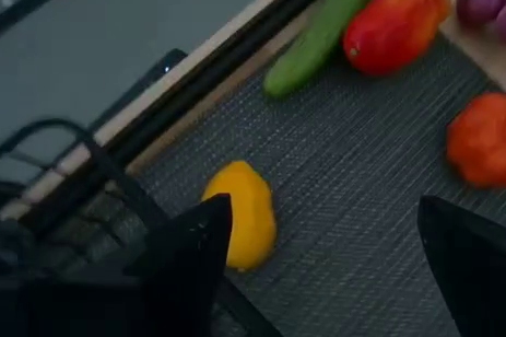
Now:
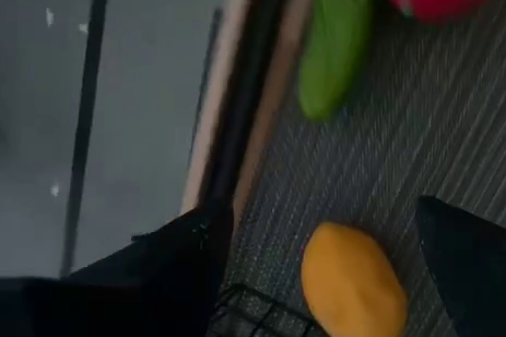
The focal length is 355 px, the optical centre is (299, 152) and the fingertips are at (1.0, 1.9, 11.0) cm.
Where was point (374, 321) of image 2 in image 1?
[255, 233]
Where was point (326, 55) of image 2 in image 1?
[295, 61]
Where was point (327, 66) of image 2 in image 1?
[293, 67]
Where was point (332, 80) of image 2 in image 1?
[292, 76]
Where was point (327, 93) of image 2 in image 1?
[286, 81]
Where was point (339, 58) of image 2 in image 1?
[303, 65]
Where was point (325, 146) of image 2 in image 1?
[259, 122]
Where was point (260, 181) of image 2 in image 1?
[199, 125]
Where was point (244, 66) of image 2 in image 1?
[237, 44]
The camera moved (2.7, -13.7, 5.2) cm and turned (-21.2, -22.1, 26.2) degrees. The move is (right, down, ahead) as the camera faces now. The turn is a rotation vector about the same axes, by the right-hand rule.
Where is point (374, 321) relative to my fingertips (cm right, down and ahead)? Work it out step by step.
Same point in image 1: (255, 233)
Lens distortion: small
Without the rotation = (255, 233) rotated by (21.2, 22.1, -26.2) degrees = (402, 83)
Disparity in y = 83 − 321 = -238 px
Pixels from centre = 83 − 152 = -69 px
Depth = (focal length × move down − pixels from centre × move ahead) / disparity = (355 × (-13.7) − (-69) × 5.2) / (-238) = (-4863.5 − (-358.8)) / (-238) = -4504.7 / (-238) = 18.9 cm
Right of the camera = (x − centre x) × depth / focal length = (374 − 299) × 18.9 / 355 = 4.0 cm
Down from the camera = (y − centre y) × depth / focal length = (321 − 152) × 18.9 / 355 = 9.0 cm
From the fingertips = (right, down, depth) − fingertips = (4.0, 9.0, 18.9) − (1.0, 1.9, 11.0) = (3.0, 7.1, 7.9) cm
Is that point where the fingertips would close? no
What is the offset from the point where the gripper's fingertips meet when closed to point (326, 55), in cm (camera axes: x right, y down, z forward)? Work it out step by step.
Same point in image 1: (295, 61)
Lens distortion: small
Without the rotation = (295, 61) rotated by (21.2, 22.1, -26.2) degrees = (360, -129)
Disparity in y = -129 − 55 = -184 px
Pixels from centre = -129 − 152 = -281 px
Depth = (focal length × move down − pixels from centre × move ahead) / disparity = (355 × (-13.7) − (-281) × 5.2) / (-184) = (-4863.5 − (-1461.2)) / (-184) = -3402.3 / (-184) = 18.5 cm
Right of the camera = (x − centre x) × depth / focal length = (326 − 299) × 18.5 / 355 = 1.4 cm
Down from the camera = (y − centre y) × depth / focal length = (55 − 152) × 18.5 / 355 = -5.1 cm
From the fingertips = (right, down, depth) − fingertips = (1.4, -5.1, 18.5) − (1.0, 1.9, 11.0) = (0.4, -7.0, 7.5) cm
Is that point where the fingertips would close? no
